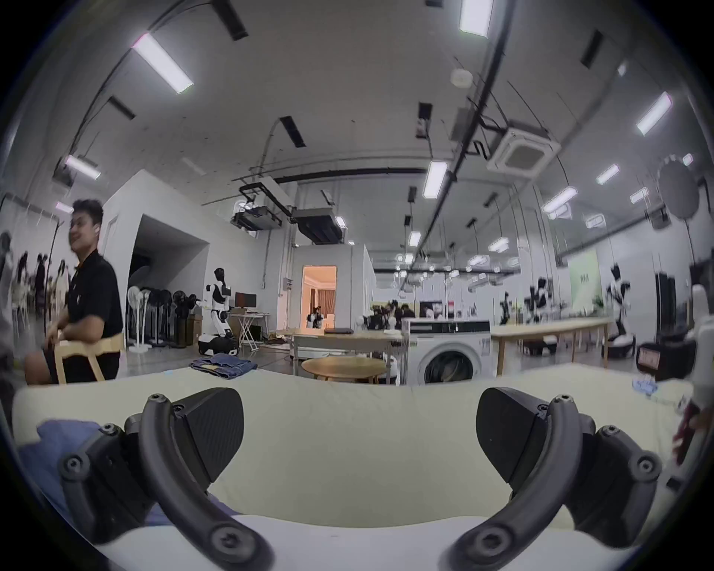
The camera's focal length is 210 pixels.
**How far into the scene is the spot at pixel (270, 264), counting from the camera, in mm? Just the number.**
6049

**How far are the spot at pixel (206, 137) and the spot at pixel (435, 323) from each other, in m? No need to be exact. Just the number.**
6.79

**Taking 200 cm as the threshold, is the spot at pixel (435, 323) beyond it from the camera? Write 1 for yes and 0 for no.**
0

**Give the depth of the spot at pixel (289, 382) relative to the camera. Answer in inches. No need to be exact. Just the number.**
33

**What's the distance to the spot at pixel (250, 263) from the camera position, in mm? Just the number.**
5746

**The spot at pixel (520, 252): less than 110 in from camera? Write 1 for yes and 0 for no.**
0

